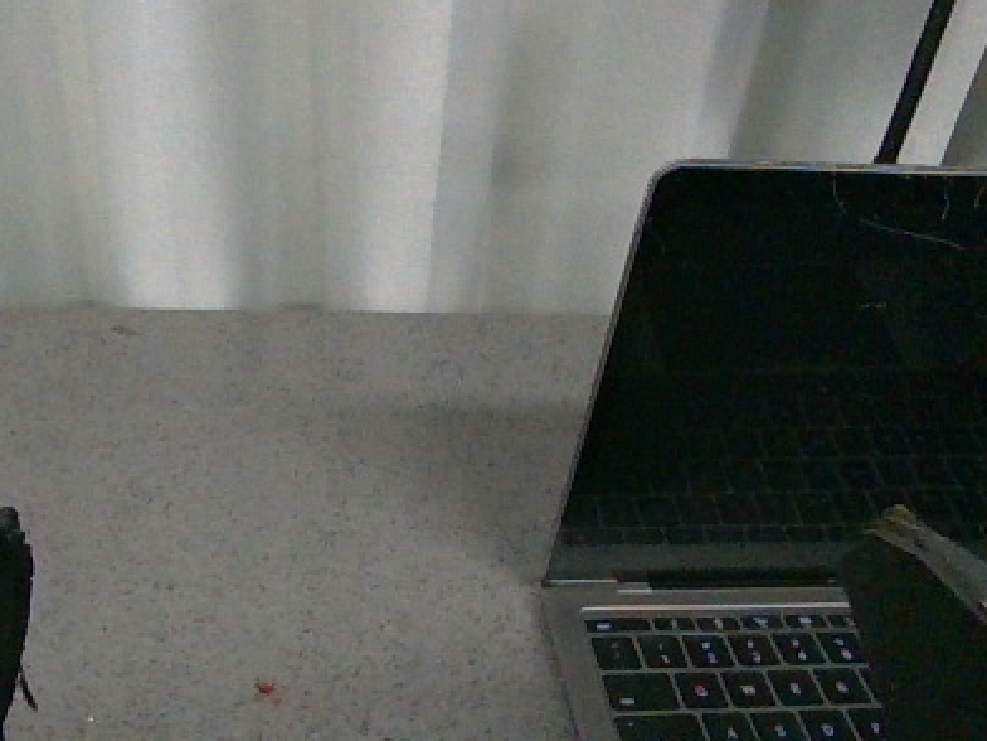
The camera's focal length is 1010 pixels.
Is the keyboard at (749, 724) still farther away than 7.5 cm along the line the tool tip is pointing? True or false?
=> True.
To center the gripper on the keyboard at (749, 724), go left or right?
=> Right, judging by the image.
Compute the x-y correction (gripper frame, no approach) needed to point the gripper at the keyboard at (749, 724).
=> Move 14.0 cm to the right and 24.3 cm down.
